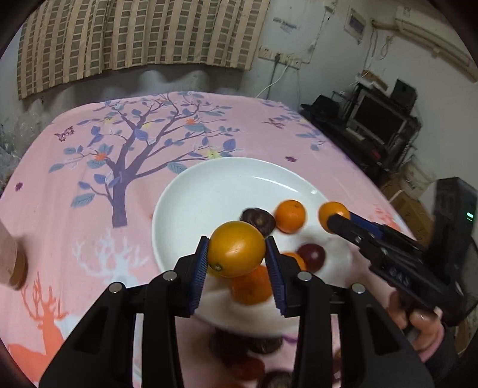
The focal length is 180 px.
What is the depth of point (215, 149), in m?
0.366
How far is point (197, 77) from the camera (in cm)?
86.9
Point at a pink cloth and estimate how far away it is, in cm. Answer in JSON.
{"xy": [90, 209], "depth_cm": 20.2}
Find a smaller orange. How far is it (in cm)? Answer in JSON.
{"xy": [330, 210], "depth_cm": 17.5}
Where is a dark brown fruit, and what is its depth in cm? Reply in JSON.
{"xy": [258, 220], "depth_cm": 22.2}
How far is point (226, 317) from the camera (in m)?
0.140
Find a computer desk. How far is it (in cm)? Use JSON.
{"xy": [333, 126], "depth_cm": 100.0}
